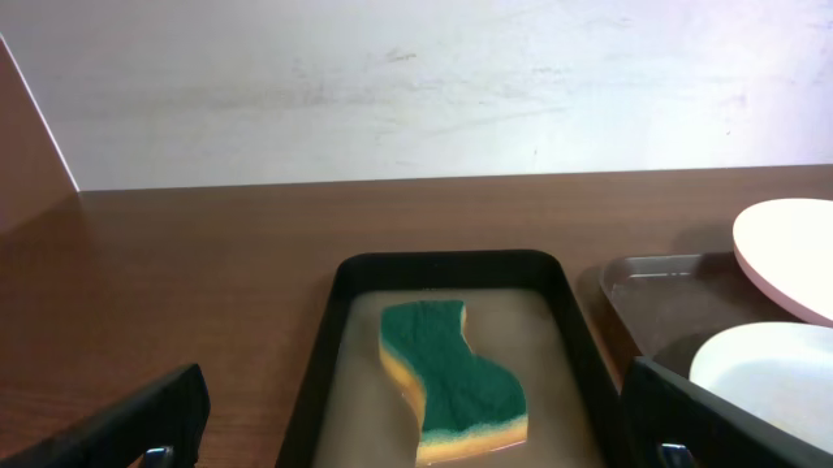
[request] If the goal is to move the gripper toward the white plate located at (762, 364), is the correct sideways direction left or right?
[reply] right
[request] The sponge located at (464, 391) is the target. Which way does the white plate located at (762, 364) have to move in the image to reach it, right or left?
[reply] left
[request] Horizontal direction for moving the white plate located at (762, 364) to the tray located at (345, 433)? (left/right)
[reply] left
